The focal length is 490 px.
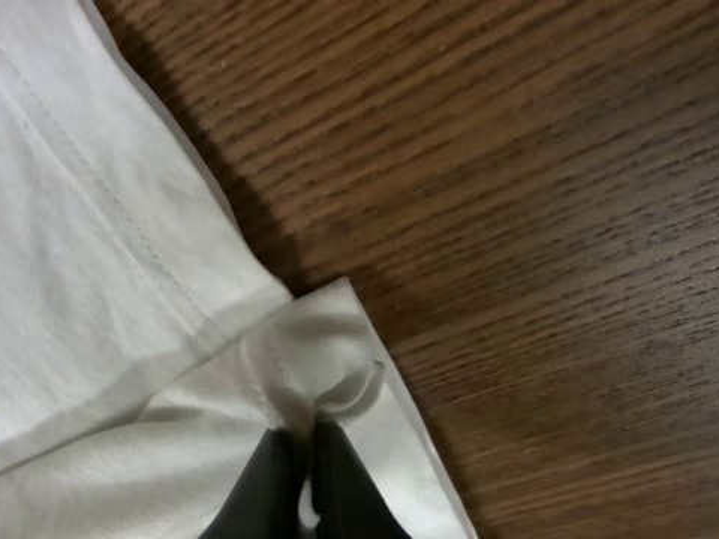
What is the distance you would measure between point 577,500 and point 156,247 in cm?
11.4

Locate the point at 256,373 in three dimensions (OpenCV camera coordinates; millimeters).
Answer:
(-23, 23, 105)

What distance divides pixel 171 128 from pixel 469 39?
5.7 cm

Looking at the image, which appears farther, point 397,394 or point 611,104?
point 397,394

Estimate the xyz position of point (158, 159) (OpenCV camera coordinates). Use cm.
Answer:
(-4.0, -2.2, 9.3)

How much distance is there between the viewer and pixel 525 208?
0.317 ft

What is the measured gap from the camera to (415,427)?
0.370ft

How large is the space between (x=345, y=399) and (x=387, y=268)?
0.100ft

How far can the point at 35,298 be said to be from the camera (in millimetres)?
106

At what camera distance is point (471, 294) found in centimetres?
10.3

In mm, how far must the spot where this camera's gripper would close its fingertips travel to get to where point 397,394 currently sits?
24

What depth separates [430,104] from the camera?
3.56 inches

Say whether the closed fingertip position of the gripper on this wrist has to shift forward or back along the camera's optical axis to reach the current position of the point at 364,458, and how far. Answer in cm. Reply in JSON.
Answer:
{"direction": "forward", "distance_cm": 2.1}

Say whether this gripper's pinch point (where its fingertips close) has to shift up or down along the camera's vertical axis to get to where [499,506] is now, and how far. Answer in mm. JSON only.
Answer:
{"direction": "down", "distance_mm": 24}

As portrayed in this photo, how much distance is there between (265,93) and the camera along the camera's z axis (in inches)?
3.55

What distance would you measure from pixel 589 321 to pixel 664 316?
1.4 cm

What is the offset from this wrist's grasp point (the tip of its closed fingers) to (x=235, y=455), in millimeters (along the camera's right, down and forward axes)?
(-20, 10, 19)

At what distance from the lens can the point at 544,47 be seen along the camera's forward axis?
87 mm

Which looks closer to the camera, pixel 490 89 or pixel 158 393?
pixel 490 89

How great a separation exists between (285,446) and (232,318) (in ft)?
0.116

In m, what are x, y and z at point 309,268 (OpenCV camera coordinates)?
(-0.011, 0.000, 0.102)

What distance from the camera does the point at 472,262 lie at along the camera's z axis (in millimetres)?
101

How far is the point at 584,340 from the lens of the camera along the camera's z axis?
0.106 m

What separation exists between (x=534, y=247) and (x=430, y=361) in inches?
1.27

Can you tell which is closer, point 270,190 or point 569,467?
point 270,190
